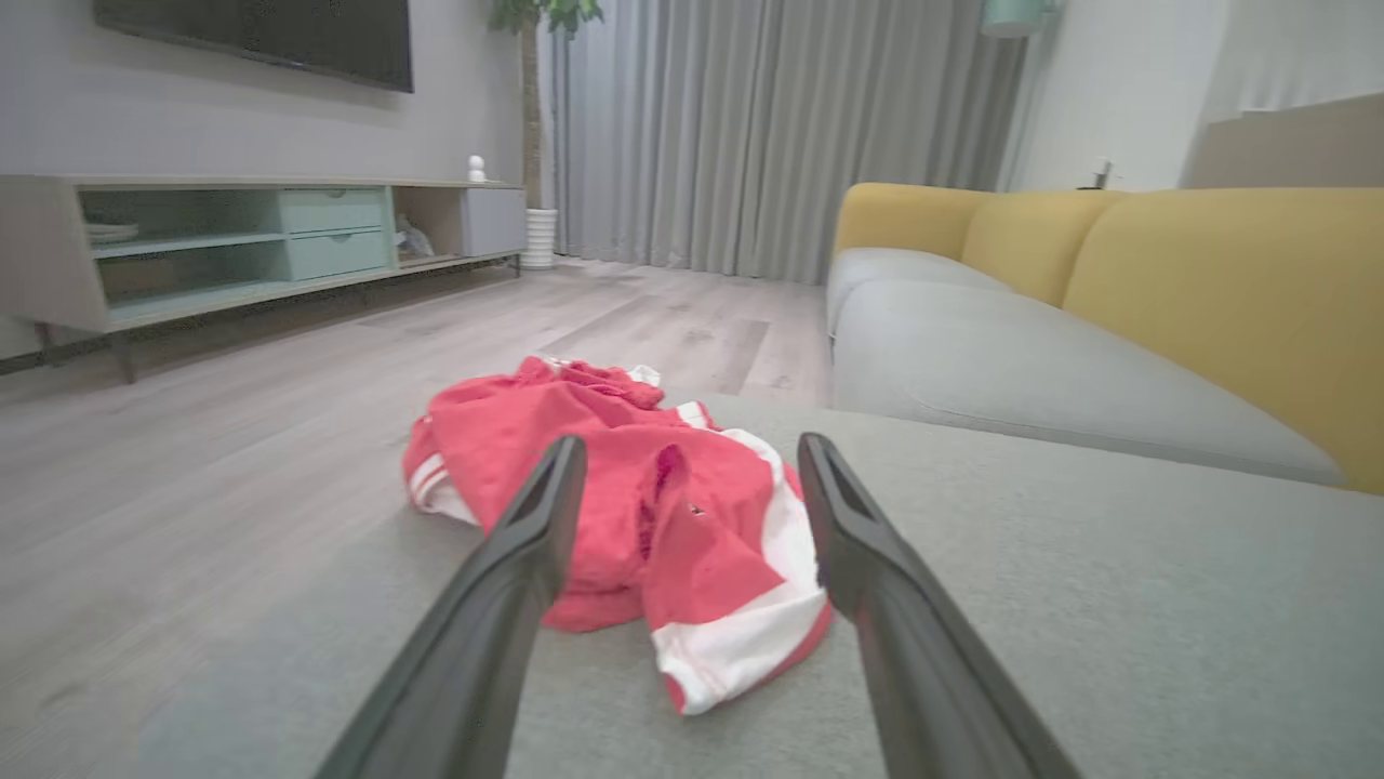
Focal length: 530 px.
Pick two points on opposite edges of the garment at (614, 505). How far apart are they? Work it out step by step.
Actual size: about 24.4 cm
Opposite edges: (442, 392), (818, 640)
Size in the image = sqrt((818 - 442)^2 + (640 - 392)^2) = 450 px
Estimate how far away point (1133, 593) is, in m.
0.269
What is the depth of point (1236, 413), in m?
0.666
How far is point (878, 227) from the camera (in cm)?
270.8
